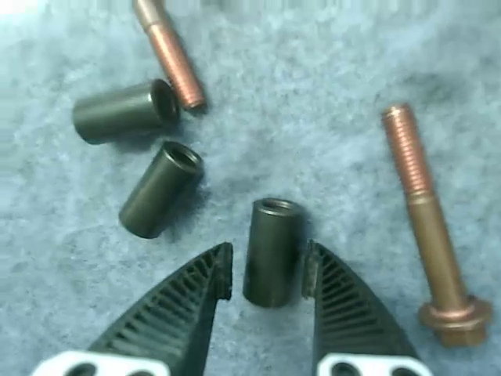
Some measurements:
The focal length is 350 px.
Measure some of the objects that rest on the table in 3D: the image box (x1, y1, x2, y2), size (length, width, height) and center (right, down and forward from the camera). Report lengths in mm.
dark metal cylinder: [73, 79, 179, 144], [34, 16, 15], [-44, -27, 130] mm

